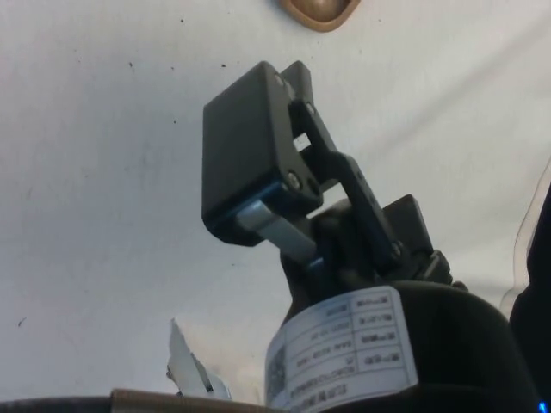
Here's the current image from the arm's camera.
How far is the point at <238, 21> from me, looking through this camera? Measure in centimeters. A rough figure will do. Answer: approximately 38 centimeters
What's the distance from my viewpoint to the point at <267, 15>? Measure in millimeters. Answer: approximately 384 millimeters
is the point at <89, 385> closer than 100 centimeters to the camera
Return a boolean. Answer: true
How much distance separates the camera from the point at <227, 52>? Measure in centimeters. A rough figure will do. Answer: approximately 40 centimeters
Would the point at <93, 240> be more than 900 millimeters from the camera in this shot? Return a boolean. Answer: false
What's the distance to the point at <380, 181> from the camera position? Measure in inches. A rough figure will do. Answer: approximately 20 inches
